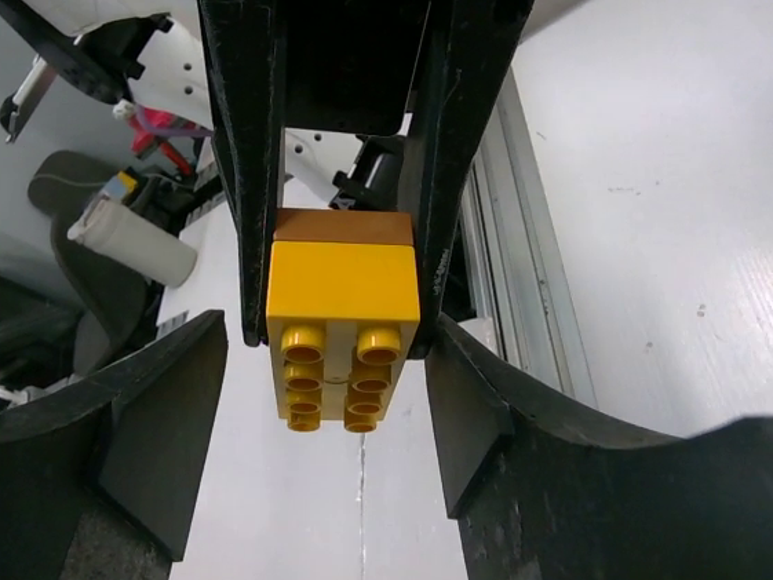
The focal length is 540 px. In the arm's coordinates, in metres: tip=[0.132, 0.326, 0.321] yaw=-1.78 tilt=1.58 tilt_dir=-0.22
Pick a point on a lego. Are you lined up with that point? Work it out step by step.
Lego: pixel (342, 312)
Spot straight below the gripper: (653, 538)
Offset right in the picture ≈ 0.028 m, after correcting for the viewing angle (in raw pixels, the point is left of the landing spot)
Offset up in the picture ≈ -0.023 m, after correcting for the viewing angle (in raw pixels, the point is above the landing spot)
Picture right, in the arm's axes = (cos(yaw), sin(yaw)) = (cos(-1.78), sin(-1.78)) = (-0.208, -0.978)
Picture up, in the arm's axes = (-sin(yaw), cos(yaw)) = (0.978, -0.208)
Move = offset right × picture right + offset up × picture up = 0.028 × (-0.208, -0.978) + (-0.023) × (0.978, -0.208) = (-0.028, -0.023) m
New position = tip + move = (0.132, 0.326) + (-0.028, -0.023) = (0.104, 0.303) m
Distance to move = √((-0.028)² + (-0.023)²) = 0.036 m
Lined up (within 0.02 m)? 0.036 ≥ 0.02, so no
